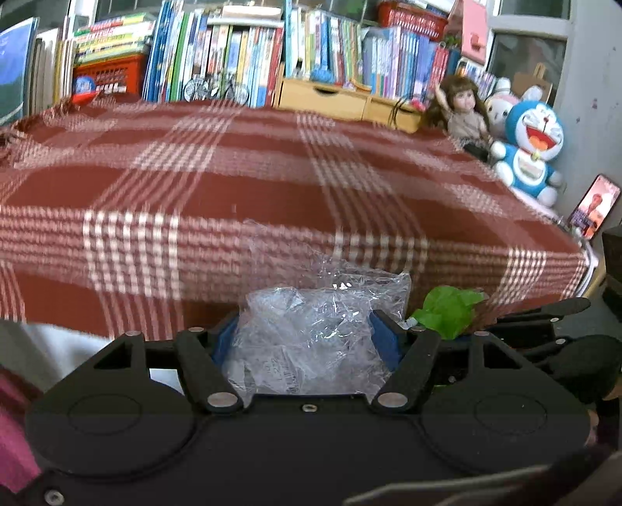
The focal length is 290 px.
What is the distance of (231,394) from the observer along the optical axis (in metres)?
0.06

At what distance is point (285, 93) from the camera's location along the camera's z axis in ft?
2.25

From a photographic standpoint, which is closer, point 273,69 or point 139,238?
point 139,238

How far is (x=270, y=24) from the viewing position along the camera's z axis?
0.58 m

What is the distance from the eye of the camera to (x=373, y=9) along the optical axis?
29.92 inches

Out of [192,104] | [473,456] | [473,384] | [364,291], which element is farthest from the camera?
[192,104]

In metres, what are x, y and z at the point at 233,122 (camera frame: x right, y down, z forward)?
(-0.129, -0.209, 0.451)

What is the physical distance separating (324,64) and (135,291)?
761 millimetres

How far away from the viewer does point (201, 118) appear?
0.45m

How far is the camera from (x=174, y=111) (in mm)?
482

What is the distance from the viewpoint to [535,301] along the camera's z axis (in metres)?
0.31

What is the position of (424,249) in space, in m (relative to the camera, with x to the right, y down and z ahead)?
(0.102, 0.003, 0.243)

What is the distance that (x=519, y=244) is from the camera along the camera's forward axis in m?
0.28

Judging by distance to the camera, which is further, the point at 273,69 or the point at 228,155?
the point at 273,69

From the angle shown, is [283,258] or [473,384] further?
[283,258]

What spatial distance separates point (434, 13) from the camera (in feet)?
1.99

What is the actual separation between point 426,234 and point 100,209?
0.928 ft

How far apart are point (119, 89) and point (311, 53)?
526 mm

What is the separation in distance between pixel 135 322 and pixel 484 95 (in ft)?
3.25

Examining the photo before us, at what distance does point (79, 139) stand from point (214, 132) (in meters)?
0.21

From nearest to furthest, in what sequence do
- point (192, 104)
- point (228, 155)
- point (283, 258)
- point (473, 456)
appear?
point (473, 456) < point (283, 258) < point (228, 155) < point (192, 104)

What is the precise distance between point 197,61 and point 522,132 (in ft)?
2.71

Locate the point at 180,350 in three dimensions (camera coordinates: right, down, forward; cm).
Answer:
(-4.0, 3.3, 8.0)
